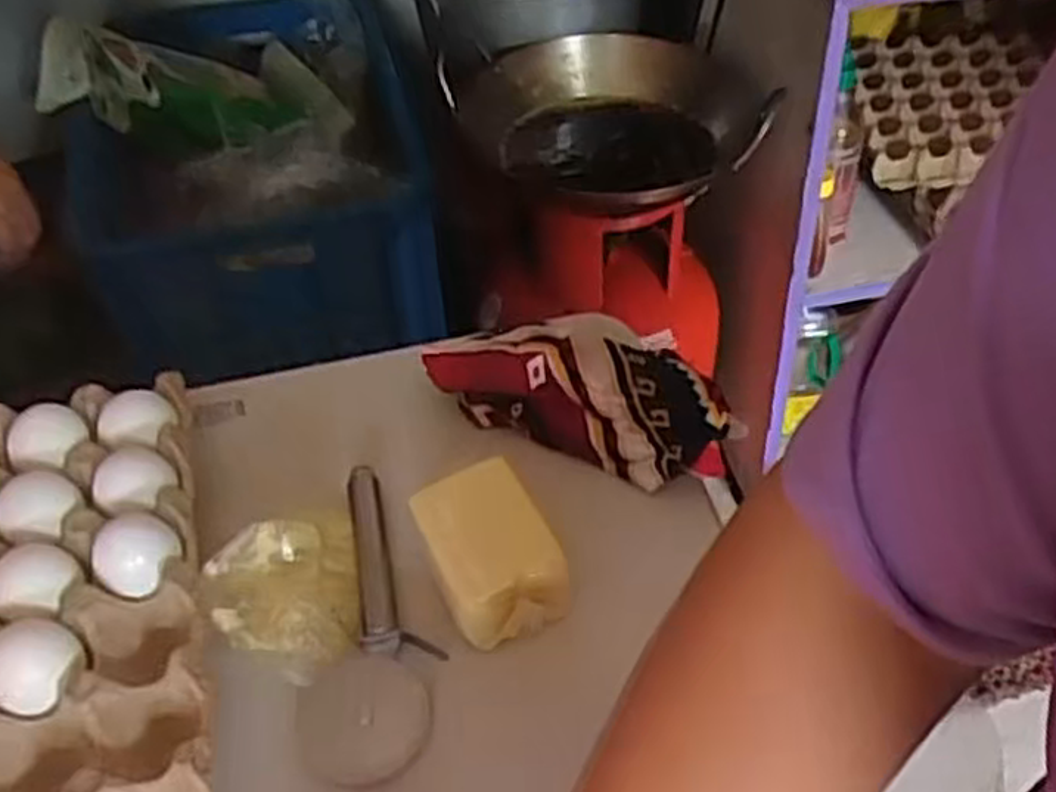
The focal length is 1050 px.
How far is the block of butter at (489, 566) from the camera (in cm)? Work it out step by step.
Opposite edges: (459, 470), (529, 636)
True size ≈ 9.6 cm
Size in pixels = √((529 - 459)² + (636 - 470)²) = 180 px
Distance = focal length · true size / size in pixels = 1050 · 9.6 / 180 = 56.0 cm
